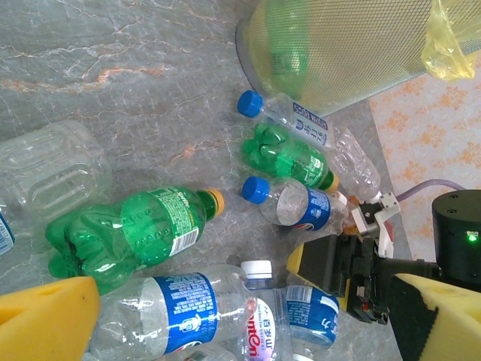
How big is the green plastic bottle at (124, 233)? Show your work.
Physical size ≈ 15.8 cm
Edges: (49, 271), (214, 189)
Size in pixels = sqrt((214 - 49)^2 + (271 - 189)^2) = 184 px
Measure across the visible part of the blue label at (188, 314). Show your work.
Physical size ≈ 5.1 cm
Edges: (183, 275), (193, 345)
Size in pixels = sqrt((193 - 183)^2 + (345 - 275)^2) = 71 px
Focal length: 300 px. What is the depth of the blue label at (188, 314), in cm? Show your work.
Distance = focal length * physical size / size in pixels = 300 * 5.1 / 71 = 21.5 cm
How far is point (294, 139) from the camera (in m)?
0.382
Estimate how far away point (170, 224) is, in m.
0.224
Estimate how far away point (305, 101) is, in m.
0.436
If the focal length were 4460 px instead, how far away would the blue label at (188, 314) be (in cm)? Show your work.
Distance = focal length * physical size / size in pixels = 4460 * 5.1 / 71 = 320.4 cm
